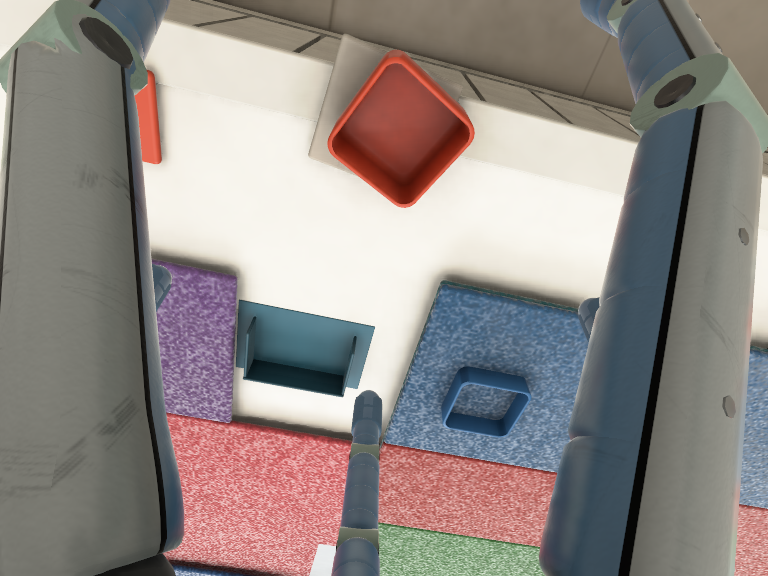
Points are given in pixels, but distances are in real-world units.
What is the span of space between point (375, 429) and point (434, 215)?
0.634 feet

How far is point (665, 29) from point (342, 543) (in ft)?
0.525

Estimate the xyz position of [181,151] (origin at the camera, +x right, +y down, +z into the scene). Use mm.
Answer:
(-152, -102, 323)

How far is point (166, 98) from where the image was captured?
302mm

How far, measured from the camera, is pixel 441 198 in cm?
33.7

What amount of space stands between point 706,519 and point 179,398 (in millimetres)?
496

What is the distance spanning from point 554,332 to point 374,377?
0.184 m

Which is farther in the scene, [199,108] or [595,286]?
[595,286]

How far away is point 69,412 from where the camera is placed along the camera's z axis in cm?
3.8

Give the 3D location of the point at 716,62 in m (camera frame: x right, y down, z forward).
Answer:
(0.047, -0.032, 0.060)

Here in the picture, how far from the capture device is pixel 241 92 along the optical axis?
0.971 ft

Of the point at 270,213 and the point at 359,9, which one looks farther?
the point at 359,9

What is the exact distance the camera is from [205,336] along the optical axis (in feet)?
1.333

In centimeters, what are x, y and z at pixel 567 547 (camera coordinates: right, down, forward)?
(1.7, 2.3, 3.9)

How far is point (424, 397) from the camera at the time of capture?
1.428 feet

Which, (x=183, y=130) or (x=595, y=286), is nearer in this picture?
(x=183, y=130)

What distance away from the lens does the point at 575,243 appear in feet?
1.166

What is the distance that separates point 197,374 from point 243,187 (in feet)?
0.684

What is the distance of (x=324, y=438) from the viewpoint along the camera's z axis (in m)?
0.493

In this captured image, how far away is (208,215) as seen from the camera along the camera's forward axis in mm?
352

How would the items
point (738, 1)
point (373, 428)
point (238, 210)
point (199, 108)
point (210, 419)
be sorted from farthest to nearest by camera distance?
point (738, 1), point (210, 419), point (238, 210), point (199, 108), point (373, 428)

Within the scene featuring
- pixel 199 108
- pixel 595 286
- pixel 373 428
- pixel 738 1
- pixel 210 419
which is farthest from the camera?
pixel 738 1

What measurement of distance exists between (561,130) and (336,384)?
303 millimetres
